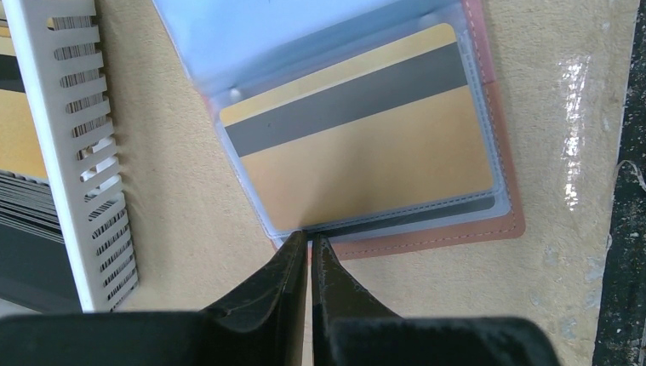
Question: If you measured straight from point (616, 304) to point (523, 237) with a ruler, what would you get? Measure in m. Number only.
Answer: 0.049

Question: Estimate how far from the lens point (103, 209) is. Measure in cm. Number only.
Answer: 16.5

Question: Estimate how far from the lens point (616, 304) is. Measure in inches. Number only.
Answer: 5.6

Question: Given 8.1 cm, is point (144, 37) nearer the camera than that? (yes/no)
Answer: no

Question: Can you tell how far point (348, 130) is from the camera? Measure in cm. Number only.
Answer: 12.3

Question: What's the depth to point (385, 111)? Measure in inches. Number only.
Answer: 4.6

